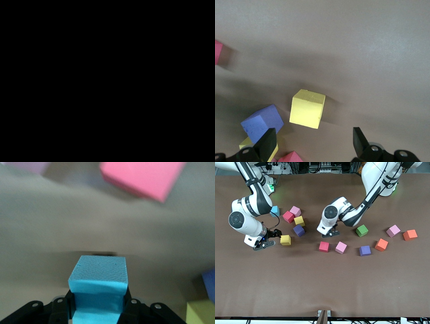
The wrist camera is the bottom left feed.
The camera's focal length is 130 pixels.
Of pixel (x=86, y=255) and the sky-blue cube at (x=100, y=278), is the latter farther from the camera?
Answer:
nope
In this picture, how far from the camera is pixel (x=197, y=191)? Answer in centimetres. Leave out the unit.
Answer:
16.7
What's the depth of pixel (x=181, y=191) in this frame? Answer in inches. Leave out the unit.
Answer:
6.6
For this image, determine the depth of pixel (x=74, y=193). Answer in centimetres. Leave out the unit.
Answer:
16.6
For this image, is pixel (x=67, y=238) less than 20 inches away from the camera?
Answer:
yep
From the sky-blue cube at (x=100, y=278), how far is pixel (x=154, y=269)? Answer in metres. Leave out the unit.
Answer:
0.115
